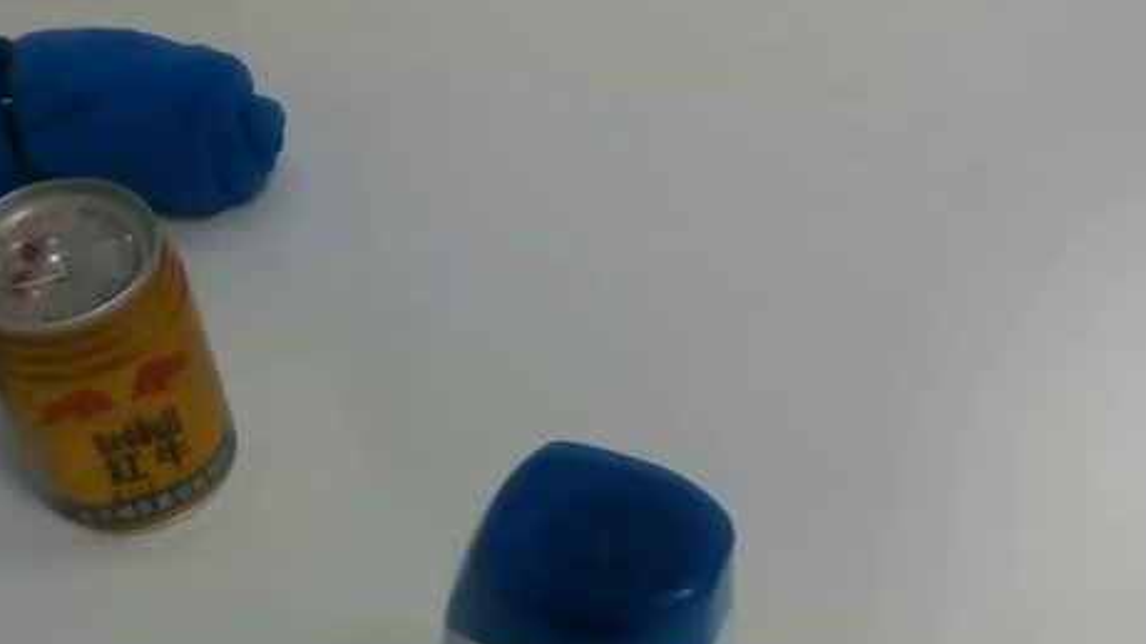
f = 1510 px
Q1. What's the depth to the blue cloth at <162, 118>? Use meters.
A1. 0.529

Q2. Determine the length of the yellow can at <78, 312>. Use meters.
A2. 0.108

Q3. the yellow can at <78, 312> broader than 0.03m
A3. yes

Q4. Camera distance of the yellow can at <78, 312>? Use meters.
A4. 0.419

